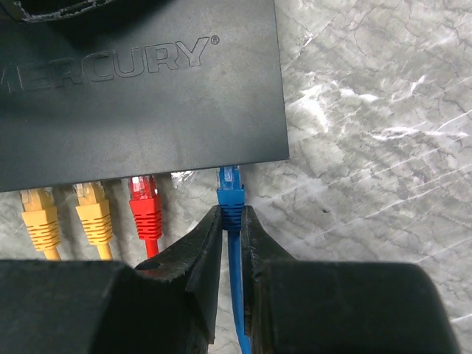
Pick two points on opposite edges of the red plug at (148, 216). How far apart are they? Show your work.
True size ≈ 1.3 cm
Opposite edges: (134, 217), (160, 216)
Size in pixels = √((160 − 134)² + (217 − 216)²) = 26 px
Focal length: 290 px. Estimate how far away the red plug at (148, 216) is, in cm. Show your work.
Depth = focal length × true size ÷ size in pixels = 290 × 1.3 ÷ 26 = 14.5 cm
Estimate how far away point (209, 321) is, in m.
0.095
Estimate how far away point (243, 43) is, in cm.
12.2
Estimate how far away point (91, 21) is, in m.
0.122
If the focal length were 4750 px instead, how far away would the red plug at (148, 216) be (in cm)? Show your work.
Depth = focal length × true size ÷ size in pixels = 4750 × 1.3 ÷ 26 = 237.5 cm
